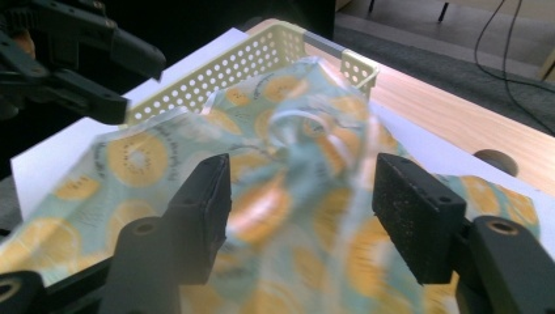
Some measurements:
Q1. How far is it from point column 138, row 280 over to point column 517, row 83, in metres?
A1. Approx. 1.605 metres

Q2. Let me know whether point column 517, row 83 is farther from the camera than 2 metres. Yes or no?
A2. No

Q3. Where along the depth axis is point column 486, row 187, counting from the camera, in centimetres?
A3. Approx. 29.4 centimetres

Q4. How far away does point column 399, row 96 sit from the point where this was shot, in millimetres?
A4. Approx. 445 millimetres

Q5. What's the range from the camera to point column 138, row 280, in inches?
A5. Approx. 2.0 inches

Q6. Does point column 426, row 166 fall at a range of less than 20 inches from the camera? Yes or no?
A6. Yes

